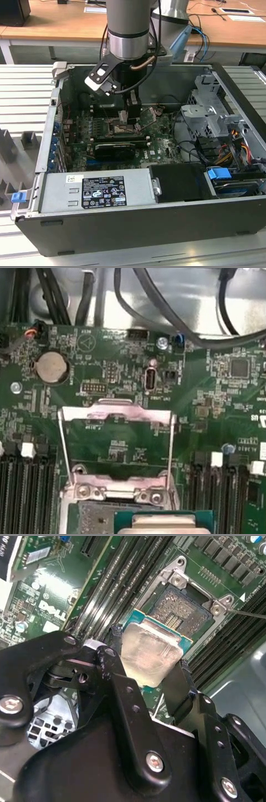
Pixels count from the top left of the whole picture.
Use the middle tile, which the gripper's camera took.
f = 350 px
[request] How far is point (195, 388) from me, looking through this camera?
[reply] 9.0 inches.
[request] How much is the distance from point (41, 438) to the cpu cover near (114, 414)?
[reply] Best guess: 2.0 inches.
[request] camera to the cpu cover near (114, 414) distance pls
[reply] 8.9 inches from the camera.
[request] What's the depth to point (188, 355)?
[reply] The depth is 9.1 inches.
[request] Need depth of point (144, 330) from the camera.
[reply] It's about 9.2 inches away.
[request] What is the distance between the camera and point (245, 521)?
[reply] I'd estimate 8.1 inches.
